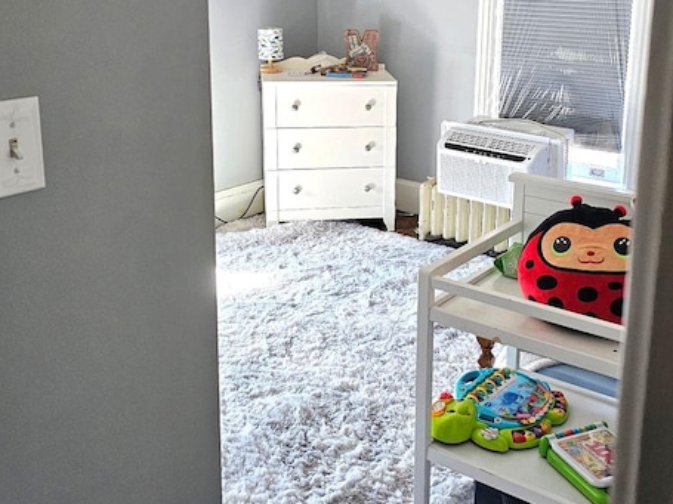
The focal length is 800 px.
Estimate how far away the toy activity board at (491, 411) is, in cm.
178.0
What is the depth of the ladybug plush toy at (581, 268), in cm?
161.9
